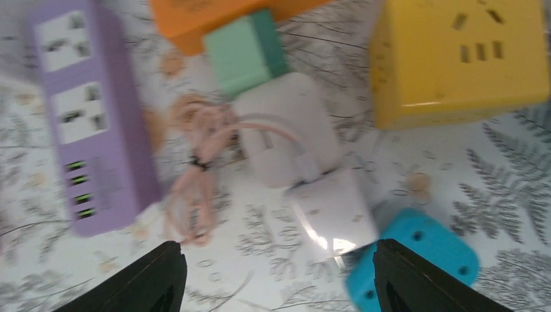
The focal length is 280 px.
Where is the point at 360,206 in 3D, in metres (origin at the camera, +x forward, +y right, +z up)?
(0.152, 0.045, -0.026)

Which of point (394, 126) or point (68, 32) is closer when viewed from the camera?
point (394, 126)

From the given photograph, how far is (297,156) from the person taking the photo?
0.552ft

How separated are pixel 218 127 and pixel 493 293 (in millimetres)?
193

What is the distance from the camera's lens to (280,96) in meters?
0.172

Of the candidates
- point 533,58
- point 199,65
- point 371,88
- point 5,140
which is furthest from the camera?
point 5,140

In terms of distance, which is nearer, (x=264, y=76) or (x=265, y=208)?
(x=264, y=76)

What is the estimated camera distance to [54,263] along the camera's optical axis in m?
0.211

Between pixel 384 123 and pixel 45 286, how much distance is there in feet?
0.887

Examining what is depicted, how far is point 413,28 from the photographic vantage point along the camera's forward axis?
0.394 ft

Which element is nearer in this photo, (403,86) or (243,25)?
(403,86)

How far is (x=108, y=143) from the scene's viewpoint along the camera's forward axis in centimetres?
17.4

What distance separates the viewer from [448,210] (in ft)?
0.557

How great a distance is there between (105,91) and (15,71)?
2.56 inches

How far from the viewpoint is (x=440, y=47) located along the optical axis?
0.118 metres

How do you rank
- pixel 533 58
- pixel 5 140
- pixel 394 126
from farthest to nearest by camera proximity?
pixel 5 140, pixel 394 126, pixel 533 58

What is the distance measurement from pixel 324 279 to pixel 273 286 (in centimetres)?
3.4

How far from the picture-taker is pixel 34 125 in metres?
0.219

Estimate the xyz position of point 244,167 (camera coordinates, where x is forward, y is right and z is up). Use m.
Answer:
(0.191, -0.022, -0.006)

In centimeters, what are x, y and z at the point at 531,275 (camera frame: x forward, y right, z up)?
(16.1, 14.9, -6.8)

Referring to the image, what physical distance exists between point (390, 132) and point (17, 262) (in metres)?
0.294

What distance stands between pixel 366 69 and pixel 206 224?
0.148 meters

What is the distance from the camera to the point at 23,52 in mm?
184
